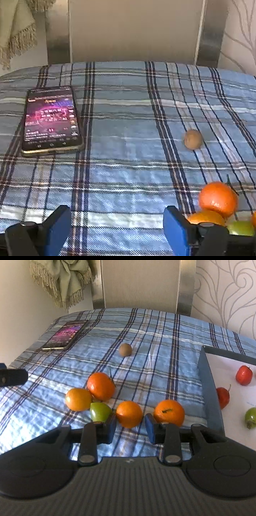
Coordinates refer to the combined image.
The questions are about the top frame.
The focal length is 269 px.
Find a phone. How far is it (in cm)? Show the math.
Location: (51, 119)
Edge pixels: (21, 123), (78, 116)
Span in the image = √((78 − 21)² + (123 − 116)²) = 57 px
True span ≈ 7.8 cm
Depth = focal length × true span / span in the image = 269 × 7.8 / 57 = 36.8 cm
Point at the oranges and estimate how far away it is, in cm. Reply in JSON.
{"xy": [219, 198], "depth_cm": 22.8}
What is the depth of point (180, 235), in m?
0.106
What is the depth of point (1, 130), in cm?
34.1
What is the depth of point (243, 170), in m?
0.300
